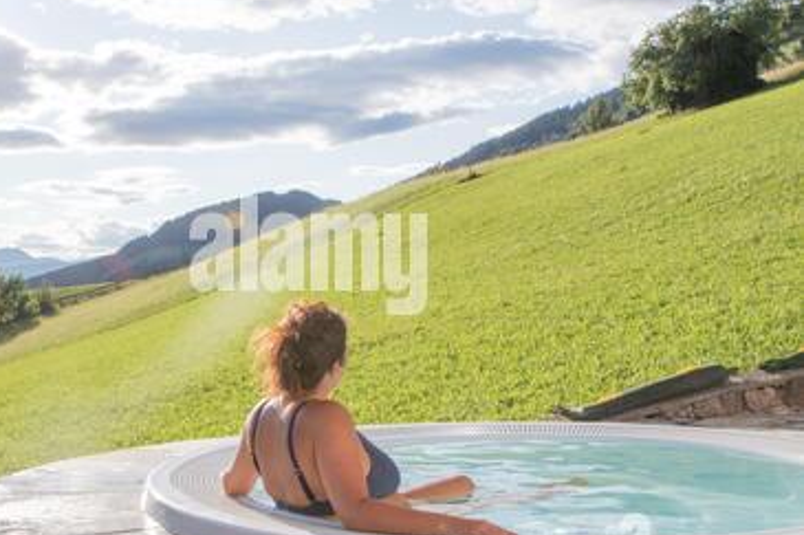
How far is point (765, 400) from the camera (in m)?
10.062
